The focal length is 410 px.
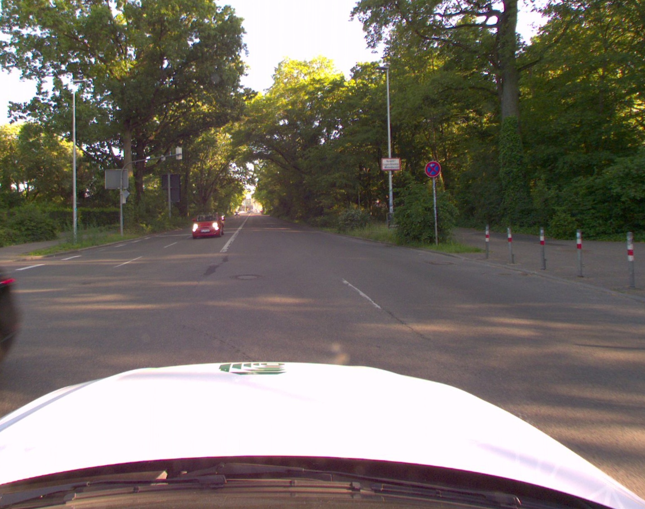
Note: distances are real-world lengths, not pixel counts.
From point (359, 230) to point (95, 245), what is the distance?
15.0 m

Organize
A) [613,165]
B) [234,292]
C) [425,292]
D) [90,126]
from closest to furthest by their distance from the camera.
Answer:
1. [234,292]
2. [425,292]
3. [613,165]
4. [90,126]

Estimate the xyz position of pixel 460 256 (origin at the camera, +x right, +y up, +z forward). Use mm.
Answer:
(4043, -8, 13494)

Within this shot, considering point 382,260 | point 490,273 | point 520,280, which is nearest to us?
point 520,280

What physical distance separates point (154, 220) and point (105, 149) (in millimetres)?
7057

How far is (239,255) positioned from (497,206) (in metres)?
15.4

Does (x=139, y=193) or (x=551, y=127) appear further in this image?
(x=139, y=193)

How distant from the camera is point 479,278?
9516mm

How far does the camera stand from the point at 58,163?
39.5 m

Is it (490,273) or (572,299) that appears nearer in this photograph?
(572,299)

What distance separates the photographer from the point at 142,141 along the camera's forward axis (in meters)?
31.2

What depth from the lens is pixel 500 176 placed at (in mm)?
23469

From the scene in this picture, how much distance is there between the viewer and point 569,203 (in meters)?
19.3

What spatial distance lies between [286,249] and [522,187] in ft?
43.9

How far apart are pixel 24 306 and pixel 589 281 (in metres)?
9.72

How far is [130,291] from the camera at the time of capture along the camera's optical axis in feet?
24.9

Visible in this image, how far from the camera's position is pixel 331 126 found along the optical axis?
3450 cm

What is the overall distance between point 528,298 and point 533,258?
544cm

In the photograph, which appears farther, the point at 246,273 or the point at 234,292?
the point at 246,273

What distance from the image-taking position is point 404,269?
10.8 metres

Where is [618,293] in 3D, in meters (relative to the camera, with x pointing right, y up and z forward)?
(4.97, -0.61, 8.27)

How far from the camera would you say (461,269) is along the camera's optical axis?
1088cm

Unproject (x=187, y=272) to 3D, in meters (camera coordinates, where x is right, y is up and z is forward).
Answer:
(-3.39, -0.46, 9.73)
